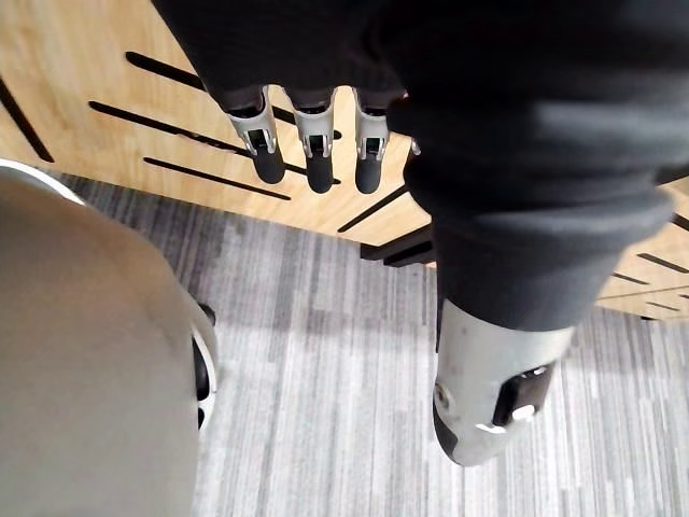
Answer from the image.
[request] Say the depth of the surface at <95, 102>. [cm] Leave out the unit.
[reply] 35.5
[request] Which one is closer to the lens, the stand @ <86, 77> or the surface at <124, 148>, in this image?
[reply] stand @ <86, 77>
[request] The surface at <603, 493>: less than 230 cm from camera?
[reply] Yes
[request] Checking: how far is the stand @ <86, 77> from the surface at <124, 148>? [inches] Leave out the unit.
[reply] 4.8
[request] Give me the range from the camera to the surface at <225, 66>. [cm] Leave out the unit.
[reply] 8.2
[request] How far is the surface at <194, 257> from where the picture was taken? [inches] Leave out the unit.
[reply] 25.2
